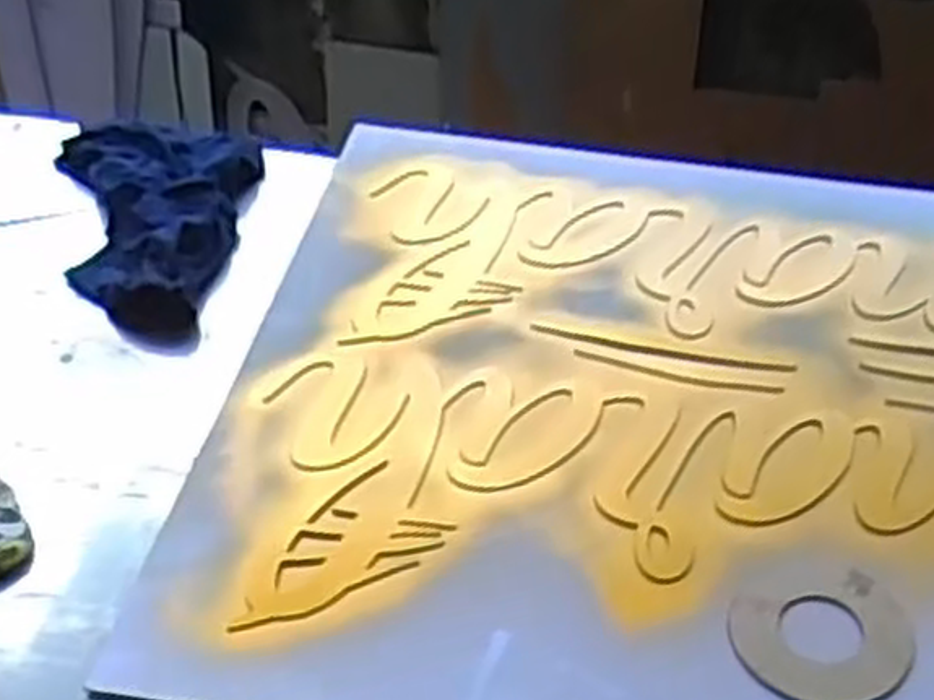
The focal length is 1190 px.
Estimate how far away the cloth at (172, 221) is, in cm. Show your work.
Edge pixels: (159, 127), (160, 347)
True size ≈ 25.4 cm
Apparent size = √((160 − 159)² + (347 − 127)²) = 220 px
Depth = focal length × true size / apparent size = 1190 × 25.4 / 220 = 137.4 cm
